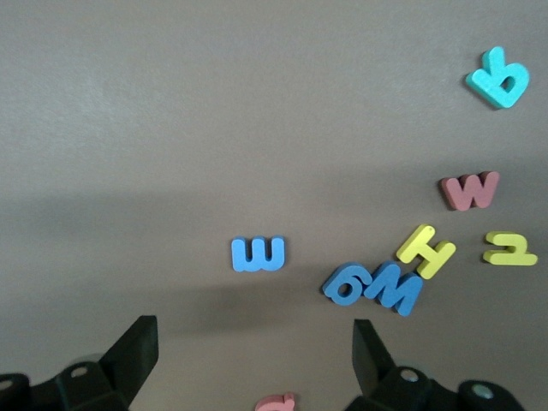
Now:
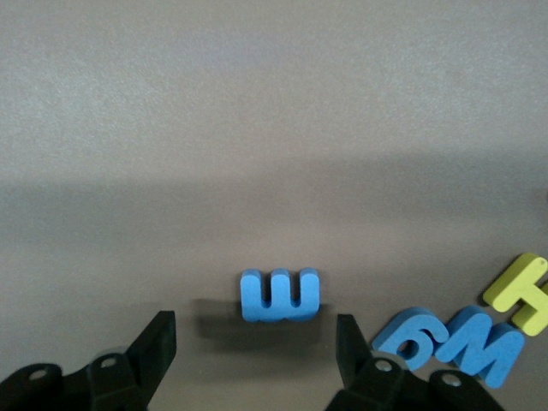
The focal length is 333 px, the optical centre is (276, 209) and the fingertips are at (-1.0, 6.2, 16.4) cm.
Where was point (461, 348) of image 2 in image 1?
[381, 288]
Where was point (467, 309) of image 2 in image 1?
[385, 262]
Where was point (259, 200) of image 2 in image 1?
[244, 190]
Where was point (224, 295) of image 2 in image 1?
[220, 254]
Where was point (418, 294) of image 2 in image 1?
[351, 252]
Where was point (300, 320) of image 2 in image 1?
[271, 270]
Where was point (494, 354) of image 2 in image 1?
[403, 292]
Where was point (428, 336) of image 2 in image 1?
[358, 280]
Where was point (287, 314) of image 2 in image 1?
[263, 266]
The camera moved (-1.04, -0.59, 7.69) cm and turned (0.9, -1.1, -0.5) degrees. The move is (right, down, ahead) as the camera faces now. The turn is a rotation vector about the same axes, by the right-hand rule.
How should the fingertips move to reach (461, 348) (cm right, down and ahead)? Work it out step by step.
In image 1: (381, 288)
Lens distortion: small
With the camera's turn undone = (381, 288) rotated by (-0.9, 1.1, 0.5) degrees = (388, 295)
Parallax in x = 388 − 461 = -73 px
Pixels from centre = 388 − 276 = 112 px
Depth = (focal length × move right − pixels from centre × move ahead) ÷ parallax = (333 × (-1.04) − 112 × 7.69) ÷ (-73) = (-346.32 − 861.28) ÷ (-73) = -1207.6 ÷ (-73) = 16.5 cm
Right of the camera = (x − centre x) × depth ÷ focal length = (461 − 276) × 16.5 ÷ 333 = 9.2 cm
Down from the camera = (y − centre y) × depth ÷ focal length = (348 − 209) × 16.5 ÷ 333 = 6.9 cm
Offset = (right, down, depth) − fingertips = (9.2, 6.9, 16.5) − (-1.0, 6.2, 16.4) = (10.2, 0.7, 0.1) cm
Between the fingers? no
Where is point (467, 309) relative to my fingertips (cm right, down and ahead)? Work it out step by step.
In image 1: (385, 262)
Lens distortion: small
With the camera's turn undone = (385, 262) rotated by (-0.9, 1.1, 0.5) degrees = (392, 269)
Parallax in x = 392 − 467 = -75 px
Pixels from centre = 392 − 276 = 116 px
Depth = (focal length × move right − pixels from centre × move ahead) ÷ parallax = (333 × (-1.04) − 116 × 7.69) ÷ (-75) = (-346.32 − 892.04) ÷ (-75) = -1238.36 ÷ (-75) = 16.5 cm
Right of the camera = (x − centre x) × depth ÷ focal length = (467 − 276) × 16.5 ÷ 333 = 9.5 cm
Down from the camera = (y − centre y) × depth ÷ focal length = (309 − 209) × 16.5 ÷ 333 = 5.0 cm
Offset = (right, down, depth) − fingertips = (9.5, 5.0, 16.5) − (-1.0, 6.2, 16.4) = (10.5, -1.2, 0.1) cm
Between the fingers? no
